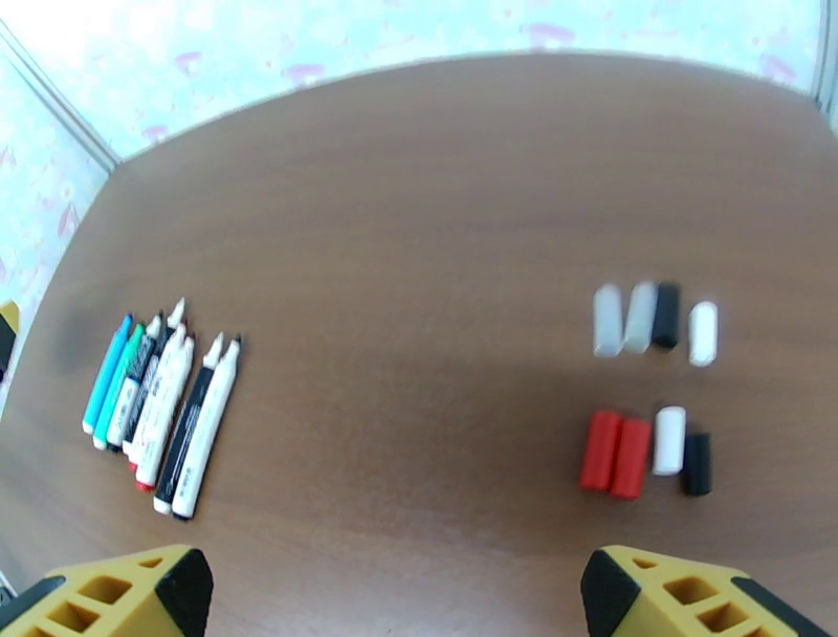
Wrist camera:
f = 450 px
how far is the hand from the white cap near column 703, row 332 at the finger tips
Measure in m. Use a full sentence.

Measured from the fingertips, the white cap near column 703, row 332 is 0.207 m away.

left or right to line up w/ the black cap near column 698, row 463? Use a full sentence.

To bring the tool in line with the black cap near column 698, row 463, nudge it right.

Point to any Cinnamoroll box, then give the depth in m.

No Cinnamoroll box in view, so I can't say.

